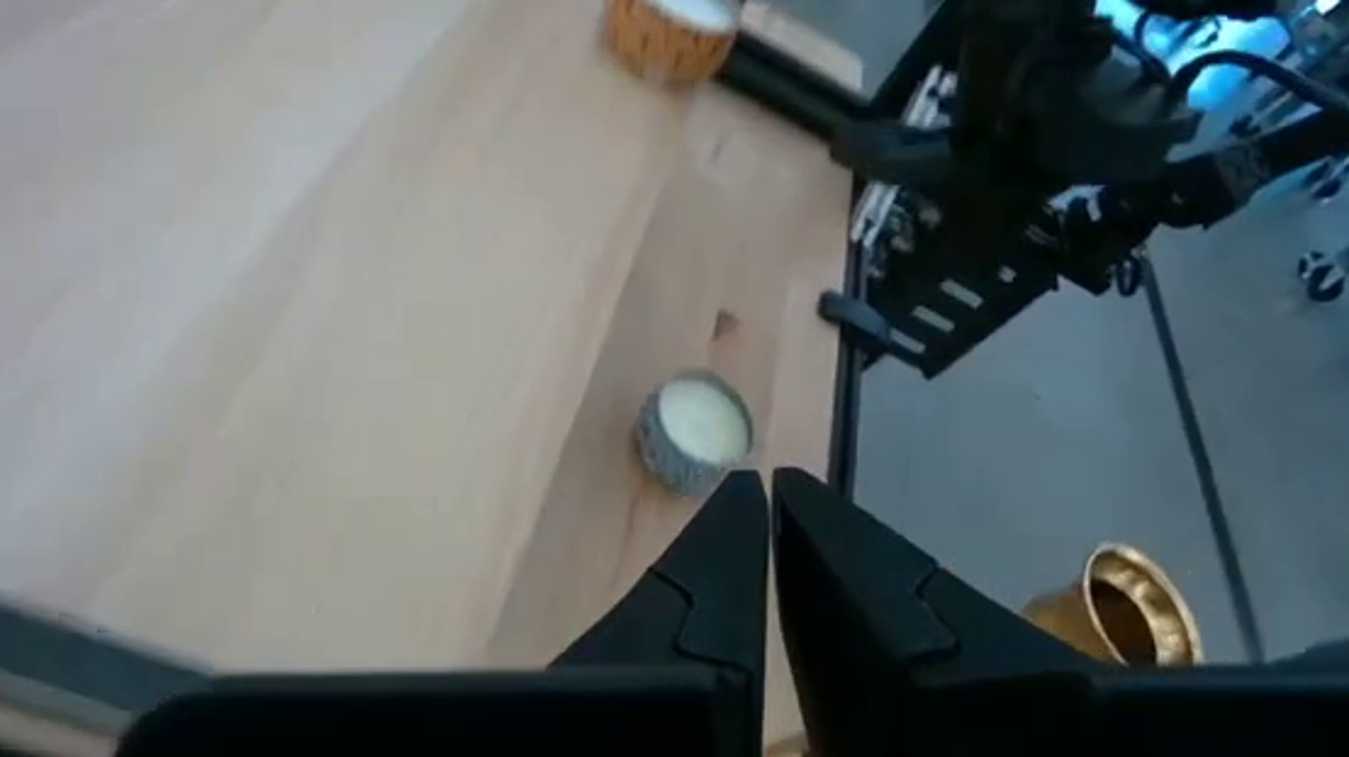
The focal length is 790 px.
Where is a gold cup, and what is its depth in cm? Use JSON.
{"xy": [1116, 617], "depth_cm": 17.5}
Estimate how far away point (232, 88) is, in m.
0.260
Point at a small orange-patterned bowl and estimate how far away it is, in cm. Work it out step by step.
Position in the image: (673, 8)
Edges: (606, 2), (731, 43)
Size in pixels = sqrt((731 - 606)^2 + (43 - 2)^2) = 132 px
Physical size: about 5.9 cm
Distance = focal length * physical size / size in pixels = 790 * 5.9 / 132 = 35.3 cm
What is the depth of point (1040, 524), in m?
1.830
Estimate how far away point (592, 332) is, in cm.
26.8
